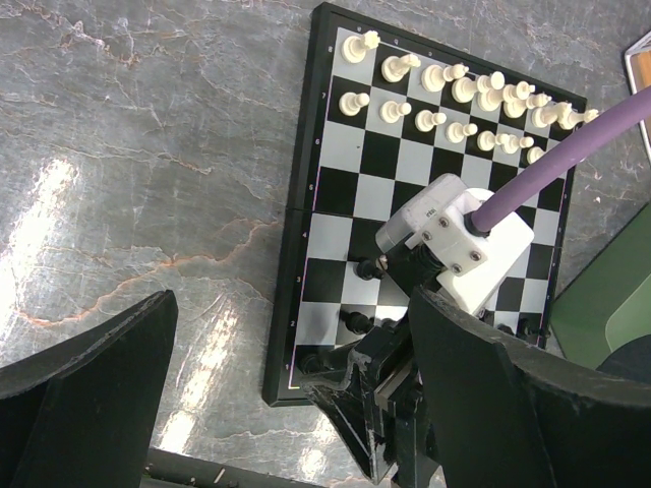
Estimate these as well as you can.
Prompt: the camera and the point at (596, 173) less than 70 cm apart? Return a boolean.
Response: true

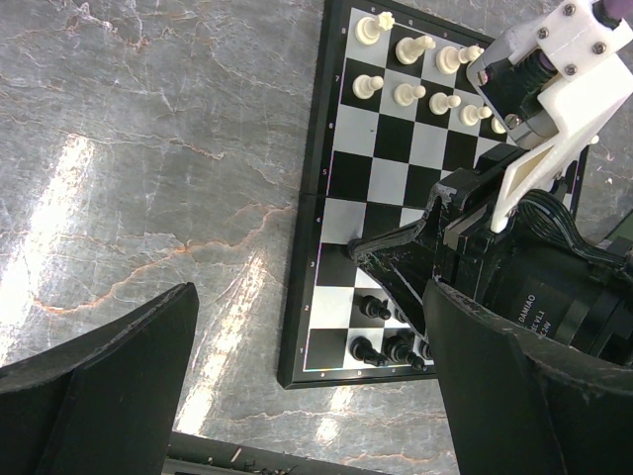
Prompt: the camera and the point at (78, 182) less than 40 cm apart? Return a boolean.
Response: true

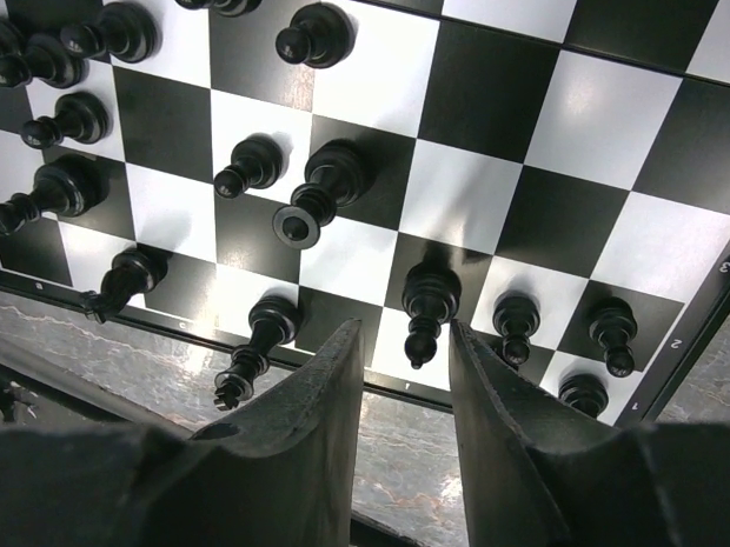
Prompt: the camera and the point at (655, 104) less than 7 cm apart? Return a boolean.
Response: false

